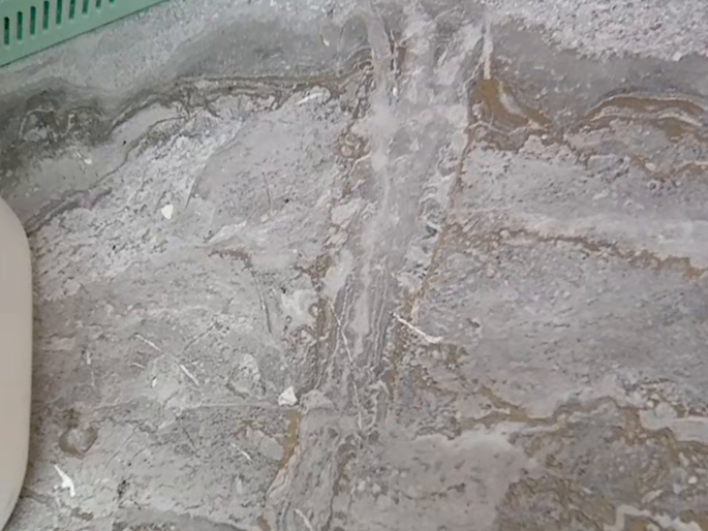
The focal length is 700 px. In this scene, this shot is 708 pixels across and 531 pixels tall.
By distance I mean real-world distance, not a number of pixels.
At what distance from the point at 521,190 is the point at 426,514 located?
10.4cm

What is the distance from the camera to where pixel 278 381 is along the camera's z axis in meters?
0.22

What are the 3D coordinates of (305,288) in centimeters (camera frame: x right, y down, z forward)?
(-1.8, 0.8, 23.7)

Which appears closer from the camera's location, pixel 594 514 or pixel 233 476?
pixel 594 514

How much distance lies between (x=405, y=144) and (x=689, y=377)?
0.12 meters

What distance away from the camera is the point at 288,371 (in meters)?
0.22

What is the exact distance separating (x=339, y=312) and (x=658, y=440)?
0.328ft

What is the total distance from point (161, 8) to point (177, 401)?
0.17 metres

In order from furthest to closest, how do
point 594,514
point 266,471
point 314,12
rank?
point 314,12 > point 266,471 > point 594,514

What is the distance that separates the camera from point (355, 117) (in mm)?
265

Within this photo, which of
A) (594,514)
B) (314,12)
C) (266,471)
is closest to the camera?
(594,514)

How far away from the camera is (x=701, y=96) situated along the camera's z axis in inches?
9.53

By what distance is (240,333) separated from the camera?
23.4 cm

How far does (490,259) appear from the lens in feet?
0.75

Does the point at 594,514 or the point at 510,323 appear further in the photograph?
the point at 510,323

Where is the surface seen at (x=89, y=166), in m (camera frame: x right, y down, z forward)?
(-0.109, -0.036, 0.279)

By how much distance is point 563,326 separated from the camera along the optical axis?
216mm

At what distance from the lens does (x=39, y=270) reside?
26.1 cm

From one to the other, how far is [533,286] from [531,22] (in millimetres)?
97

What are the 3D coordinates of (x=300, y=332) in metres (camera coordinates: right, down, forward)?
(-0.019, 0.022, 0.230)

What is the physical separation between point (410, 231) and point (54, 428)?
0.14 m

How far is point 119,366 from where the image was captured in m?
0.24

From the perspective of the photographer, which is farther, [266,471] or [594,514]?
[266,471]
